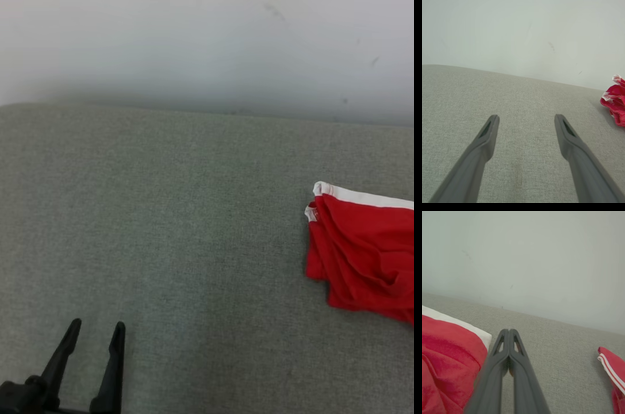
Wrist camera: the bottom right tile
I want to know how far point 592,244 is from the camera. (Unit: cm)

36 centimeters

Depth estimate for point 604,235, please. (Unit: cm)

34 centimeters

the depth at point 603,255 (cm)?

37 centimeters

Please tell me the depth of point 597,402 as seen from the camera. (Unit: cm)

20 centimeters

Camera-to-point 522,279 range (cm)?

45 centimeters

